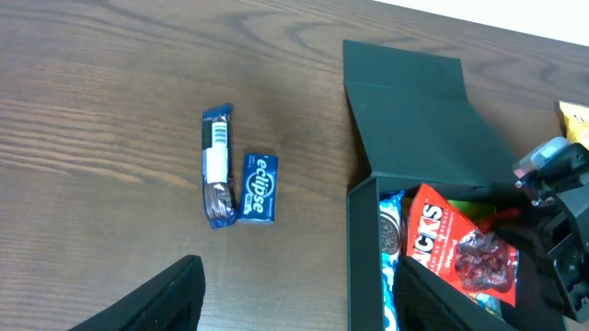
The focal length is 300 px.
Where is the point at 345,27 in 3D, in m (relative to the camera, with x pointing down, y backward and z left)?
(-0.217, -0.465, -0.076)

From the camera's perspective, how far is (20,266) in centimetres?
29.1

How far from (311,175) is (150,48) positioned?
27.0 cm

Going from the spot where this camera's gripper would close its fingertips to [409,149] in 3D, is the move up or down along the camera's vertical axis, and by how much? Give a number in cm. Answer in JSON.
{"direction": "up", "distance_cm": 5.3}

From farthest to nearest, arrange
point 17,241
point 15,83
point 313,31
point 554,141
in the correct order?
point 313,31
point 15,83
point 17,241
point 554,141

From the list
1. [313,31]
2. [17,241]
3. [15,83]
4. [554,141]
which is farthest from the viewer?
[313,31]

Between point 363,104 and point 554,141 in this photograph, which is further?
point 363,104

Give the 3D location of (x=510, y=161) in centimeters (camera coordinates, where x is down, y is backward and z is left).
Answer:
(-0.6, -36.2, -26.1)

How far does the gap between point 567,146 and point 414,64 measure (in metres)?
0.27

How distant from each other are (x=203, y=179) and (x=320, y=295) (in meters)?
0.18

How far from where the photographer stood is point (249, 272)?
327 millimetres

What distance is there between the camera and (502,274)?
12.90 inches

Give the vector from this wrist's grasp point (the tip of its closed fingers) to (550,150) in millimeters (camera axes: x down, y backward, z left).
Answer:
(-46, -138, -201)

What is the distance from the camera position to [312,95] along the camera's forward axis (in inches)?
16.29

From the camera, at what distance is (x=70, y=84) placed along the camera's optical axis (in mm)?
357

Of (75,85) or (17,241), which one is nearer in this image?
(17,241)

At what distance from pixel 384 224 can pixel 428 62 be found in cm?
29.5

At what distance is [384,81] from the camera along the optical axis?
444 millimetres

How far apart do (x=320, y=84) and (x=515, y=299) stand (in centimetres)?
35.4

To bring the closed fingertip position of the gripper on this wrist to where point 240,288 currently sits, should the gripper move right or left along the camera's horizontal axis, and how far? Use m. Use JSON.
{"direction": "left", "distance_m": 0.059}

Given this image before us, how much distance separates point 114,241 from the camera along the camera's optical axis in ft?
1.02

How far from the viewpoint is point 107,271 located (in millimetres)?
302

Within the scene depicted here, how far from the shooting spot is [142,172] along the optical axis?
0.34 meters

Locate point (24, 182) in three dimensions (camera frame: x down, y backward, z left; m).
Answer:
(0.018, -0.314, 0.289)

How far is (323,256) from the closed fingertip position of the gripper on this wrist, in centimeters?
26.4

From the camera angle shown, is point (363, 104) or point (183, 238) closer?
point (183, 238)

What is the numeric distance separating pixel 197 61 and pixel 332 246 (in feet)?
0.97
